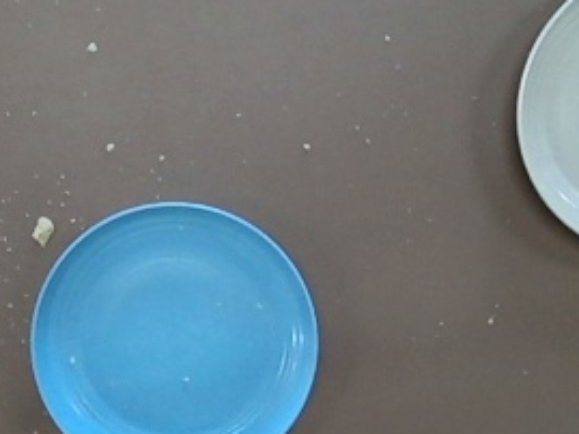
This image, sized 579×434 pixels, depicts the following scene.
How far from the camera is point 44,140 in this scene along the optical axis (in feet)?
1.869

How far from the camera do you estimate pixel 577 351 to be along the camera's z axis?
620 millimetres

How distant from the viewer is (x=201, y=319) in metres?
0.582

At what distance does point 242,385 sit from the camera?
1.921 ft

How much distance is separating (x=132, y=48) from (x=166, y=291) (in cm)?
17.0

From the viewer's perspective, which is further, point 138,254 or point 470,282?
point 470,282

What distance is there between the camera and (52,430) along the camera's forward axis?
578mm

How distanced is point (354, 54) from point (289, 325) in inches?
7.56

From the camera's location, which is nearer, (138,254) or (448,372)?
(138,254)

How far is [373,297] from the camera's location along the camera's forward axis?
1.974ft

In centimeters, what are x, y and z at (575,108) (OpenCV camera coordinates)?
(19.1, -7.2, 59.9)

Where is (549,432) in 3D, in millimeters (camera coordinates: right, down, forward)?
(187, 158, 621)

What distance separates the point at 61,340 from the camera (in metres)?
0.566

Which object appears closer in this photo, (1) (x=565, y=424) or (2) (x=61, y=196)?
(2) (x=61, y=196)

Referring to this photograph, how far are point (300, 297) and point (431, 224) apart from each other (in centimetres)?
10.9

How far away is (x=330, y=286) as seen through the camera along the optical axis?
598mm

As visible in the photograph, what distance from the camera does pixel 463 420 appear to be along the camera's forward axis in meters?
0.613

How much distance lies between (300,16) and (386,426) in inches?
11.68

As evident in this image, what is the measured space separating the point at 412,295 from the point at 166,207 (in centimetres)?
18.5

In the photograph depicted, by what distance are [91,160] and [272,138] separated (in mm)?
127

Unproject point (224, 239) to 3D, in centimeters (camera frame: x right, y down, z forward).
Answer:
(-4.5, 1.6, 57.3)
